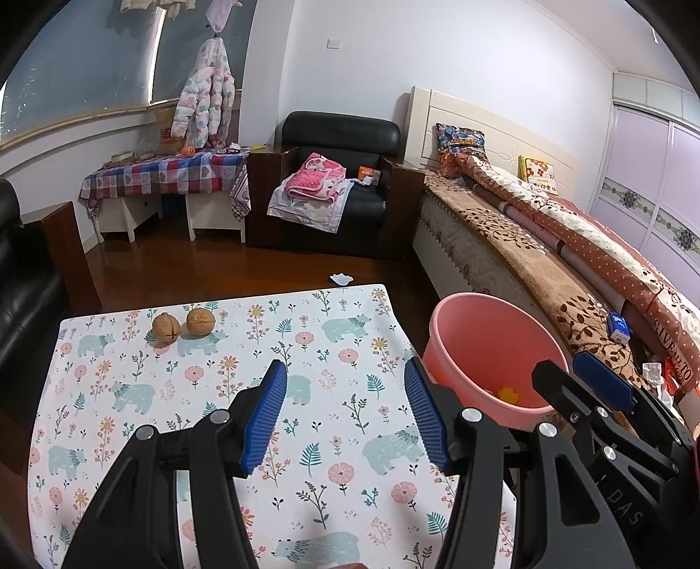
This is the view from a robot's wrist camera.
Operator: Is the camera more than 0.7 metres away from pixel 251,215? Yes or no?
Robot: yes
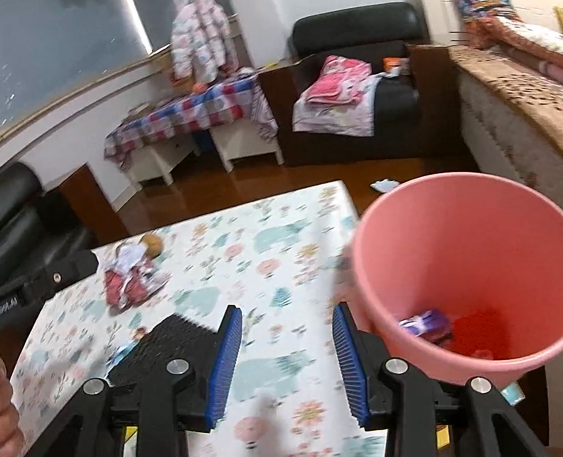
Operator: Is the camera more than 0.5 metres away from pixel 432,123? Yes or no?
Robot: yes
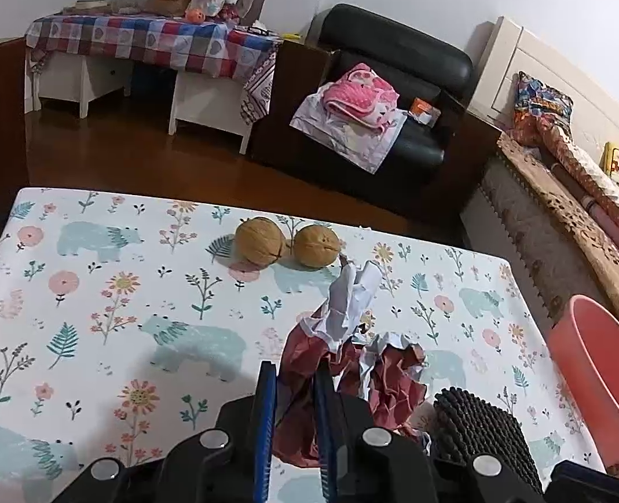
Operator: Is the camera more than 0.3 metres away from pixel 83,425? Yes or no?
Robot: no
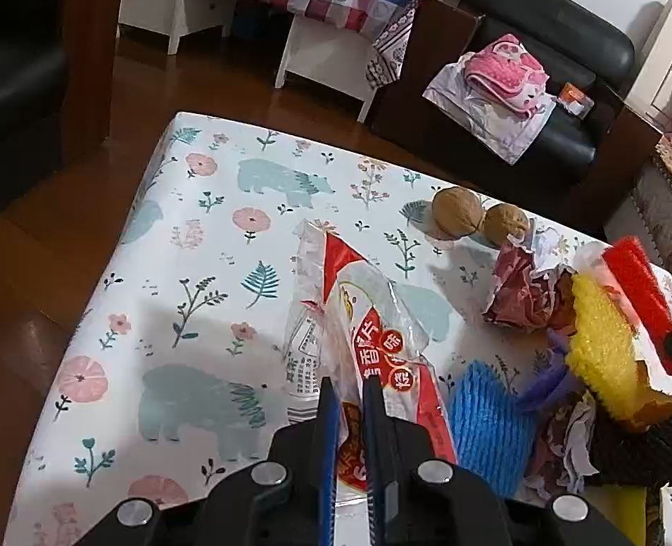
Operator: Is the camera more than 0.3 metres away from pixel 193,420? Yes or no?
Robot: no
